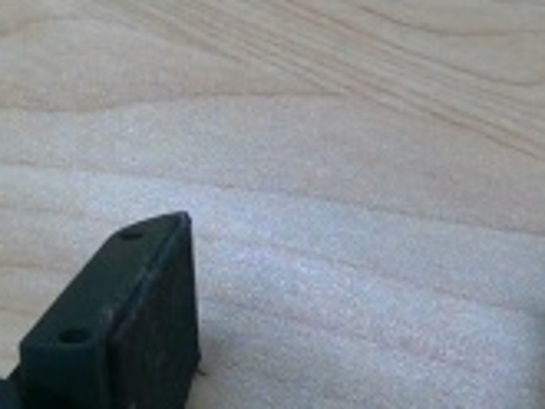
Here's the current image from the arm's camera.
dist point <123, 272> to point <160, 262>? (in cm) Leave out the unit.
0.5
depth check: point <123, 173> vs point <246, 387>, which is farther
point <123, 173>
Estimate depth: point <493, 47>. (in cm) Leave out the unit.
13.7
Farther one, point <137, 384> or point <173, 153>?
point <173, 153>
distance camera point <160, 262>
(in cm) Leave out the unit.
8.2
